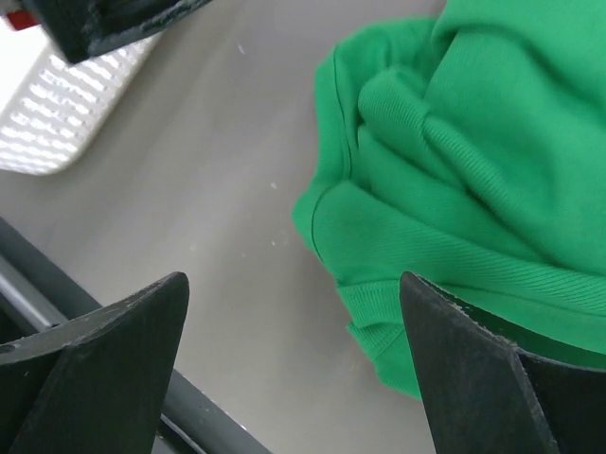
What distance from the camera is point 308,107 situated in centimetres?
25.9

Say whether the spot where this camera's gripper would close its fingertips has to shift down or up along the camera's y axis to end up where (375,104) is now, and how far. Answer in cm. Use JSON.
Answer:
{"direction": "up", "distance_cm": 7.8}

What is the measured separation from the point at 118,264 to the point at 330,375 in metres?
0.183

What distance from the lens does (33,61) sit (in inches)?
9.04

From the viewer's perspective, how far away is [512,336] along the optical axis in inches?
3.30

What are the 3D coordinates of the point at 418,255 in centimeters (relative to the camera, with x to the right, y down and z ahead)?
(5.2, 1.2, 16.6)

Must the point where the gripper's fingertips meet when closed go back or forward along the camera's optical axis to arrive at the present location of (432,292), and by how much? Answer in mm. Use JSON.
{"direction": "back", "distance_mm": 31}

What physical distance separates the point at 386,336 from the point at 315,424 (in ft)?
0.242

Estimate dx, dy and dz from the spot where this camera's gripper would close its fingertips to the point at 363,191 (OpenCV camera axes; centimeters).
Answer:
(3.4, -4.0, 3.9)

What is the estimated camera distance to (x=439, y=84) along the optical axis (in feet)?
0.542

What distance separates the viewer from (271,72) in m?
0.275

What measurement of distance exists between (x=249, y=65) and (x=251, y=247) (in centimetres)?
14.1

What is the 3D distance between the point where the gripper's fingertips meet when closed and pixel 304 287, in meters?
0.088

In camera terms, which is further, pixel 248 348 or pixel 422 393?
pixel 248 348

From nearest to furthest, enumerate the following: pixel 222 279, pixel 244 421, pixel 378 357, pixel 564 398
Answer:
pixel 564 398 < pixel 378 357 < pixel 244 421 < pixel 222 279

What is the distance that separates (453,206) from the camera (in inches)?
6.45

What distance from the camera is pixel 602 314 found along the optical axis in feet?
0.444

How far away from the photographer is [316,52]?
0.266 m

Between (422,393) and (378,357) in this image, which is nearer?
(422,393)

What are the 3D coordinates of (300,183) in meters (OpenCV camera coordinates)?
(-0.002, -0.031, 0.250)

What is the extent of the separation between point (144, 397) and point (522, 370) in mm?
97

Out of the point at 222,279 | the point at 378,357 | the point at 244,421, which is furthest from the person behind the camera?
the point at 222,279

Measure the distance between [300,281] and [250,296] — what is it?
0.036 metres

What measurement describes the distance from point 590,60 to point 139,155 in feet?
0.954

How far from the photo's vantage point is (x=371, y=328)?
19.6 centimetres

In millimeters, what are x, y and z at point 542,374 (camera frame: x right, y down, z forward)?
(40, 24, 62)

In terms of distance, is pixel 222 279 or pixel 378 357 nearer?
pixel 378 357
